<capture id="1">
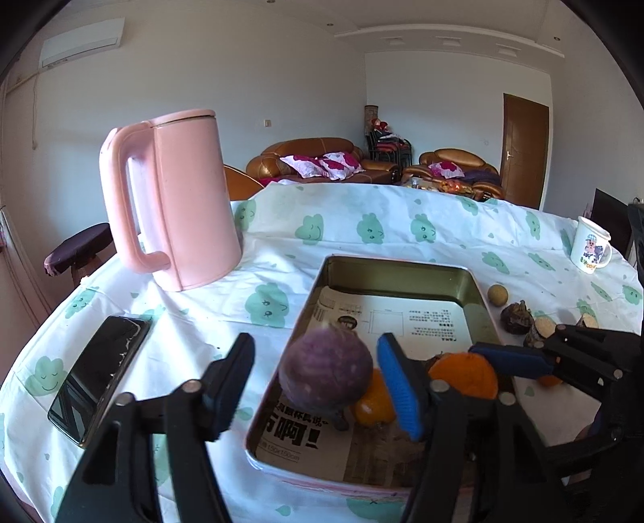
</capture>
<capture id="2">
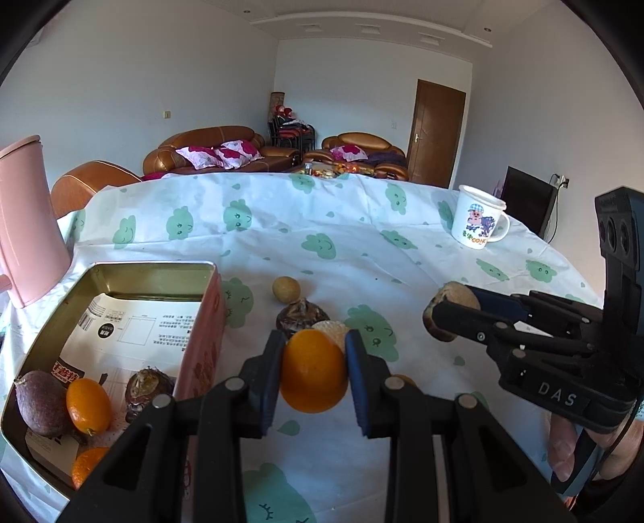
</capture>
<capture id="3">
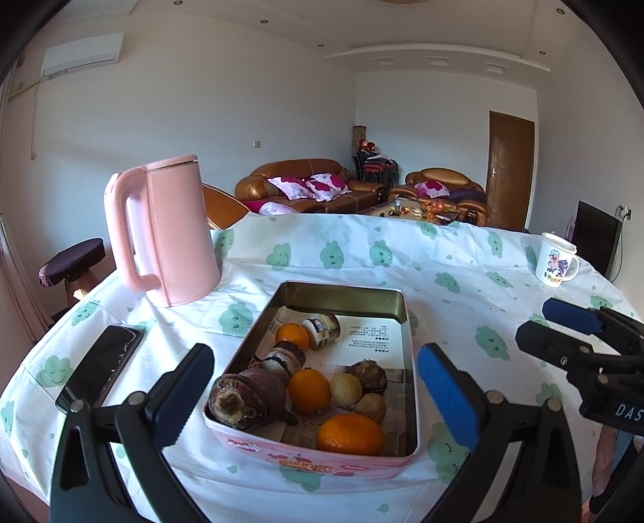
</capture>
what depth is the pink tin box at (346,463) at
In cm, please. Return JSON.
{"answer_cm": 11.8}

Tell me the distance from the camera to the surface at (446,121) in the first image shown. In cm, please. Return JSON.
{"answer_cm": 317.6}

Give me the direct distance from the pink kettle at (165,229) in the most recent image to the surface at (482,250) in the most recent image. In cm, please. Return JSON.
{"answer_cm": 58.8}

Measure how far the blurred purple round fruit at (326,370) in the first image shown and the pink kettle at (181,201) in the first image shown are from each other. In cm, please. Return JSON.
{"answer_cm": 24.2}

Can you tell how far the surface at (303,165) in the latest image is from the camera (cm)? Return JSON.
{"answer_cm": 306.1}

